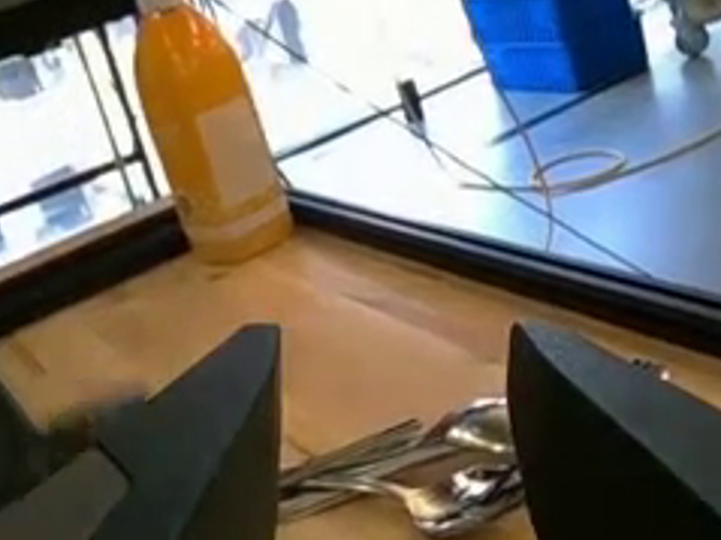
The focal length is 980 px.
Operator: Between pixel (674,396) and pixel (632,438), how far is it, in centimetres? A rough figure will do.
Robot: Roughly 1 cm
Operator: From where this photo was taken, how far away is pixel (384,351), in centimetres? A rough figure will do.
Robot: Roughly 54 cm
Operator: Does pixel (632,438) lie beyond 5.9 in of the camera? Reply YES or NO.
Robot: NO
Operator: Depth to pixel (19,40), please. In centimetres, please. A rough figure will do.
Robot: Roughly 108 cm
